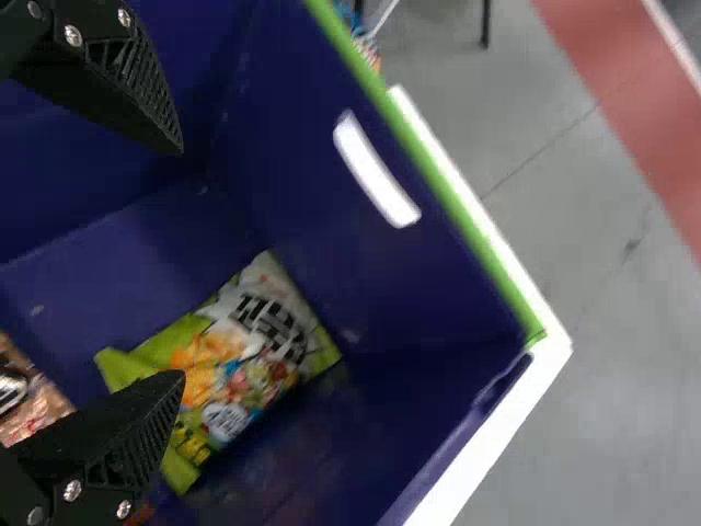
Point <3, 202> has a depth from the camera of thirty-six centimetres.
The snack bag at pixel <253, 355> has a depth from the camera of forty-eight centimetres.
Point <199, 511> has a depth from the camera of thirty-six centimetres.
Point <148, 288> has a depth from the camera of fifty centimetres.
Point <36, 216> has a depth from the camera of forty-one centimetres.
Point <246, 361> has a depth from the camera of forty-eight centimetres.
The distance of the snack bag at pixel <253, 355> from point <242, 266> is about twelve centimetres.
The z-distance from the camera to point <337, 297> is forty-eight centimetres.
